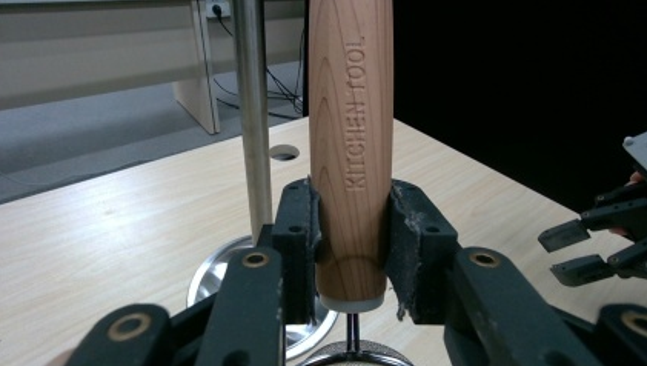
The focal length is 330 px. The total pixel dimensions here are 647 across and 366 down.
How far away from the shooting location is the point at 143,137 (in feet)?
5.94

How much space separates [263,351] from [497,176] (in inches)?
22.63

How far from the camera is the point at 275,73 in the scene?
82.62 inches

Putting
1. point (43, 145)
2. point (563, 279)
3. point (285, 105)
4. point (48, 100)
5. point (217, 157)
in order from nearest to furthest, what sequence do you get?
point (563, 279) < point (217, 157) < point (48, 100) < point (43, 145) < point (285, 105)

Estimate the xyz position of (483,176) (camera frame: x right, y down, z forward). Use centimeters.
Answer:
(25.9, -1.1, 53.8)

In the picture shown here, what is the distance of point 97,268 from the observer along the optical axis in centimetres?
33.8

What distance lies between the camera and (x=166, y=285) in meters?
0.33

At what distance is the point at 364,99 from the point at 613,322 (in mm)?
69

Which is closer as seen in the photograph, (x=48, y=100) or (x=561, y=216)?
(x=561, y=216)

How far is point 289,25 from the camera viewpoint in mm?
1826

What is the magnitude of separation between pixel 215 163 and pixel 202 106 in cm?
148.7

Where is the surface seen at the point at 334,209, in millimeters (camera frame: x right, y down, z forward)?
(3, 8, 95)

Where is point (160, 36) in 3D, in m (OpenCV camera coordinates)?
(-0.720, -0.649, 1.464)

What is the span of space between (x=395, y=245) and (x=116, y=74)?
66.66 inches

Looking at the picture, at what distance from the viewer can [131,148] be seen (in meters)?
1.72

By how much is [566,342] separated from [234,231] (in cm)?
37.7

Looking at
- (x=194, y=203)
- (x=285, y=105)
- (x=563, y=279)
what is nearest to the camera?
(x=563, y=279)

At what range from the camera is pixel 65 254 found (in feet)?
1.15

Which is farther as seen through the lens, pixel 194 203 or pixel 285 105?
pixel 285 105

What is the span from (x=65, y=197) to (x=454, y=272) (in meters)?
0.50

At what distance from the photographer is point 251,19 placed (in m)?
0.18

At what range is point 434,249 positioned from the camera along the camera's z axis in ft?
0.25

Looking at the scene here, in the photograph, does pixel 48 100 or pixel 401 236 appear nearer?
pixel 401 236
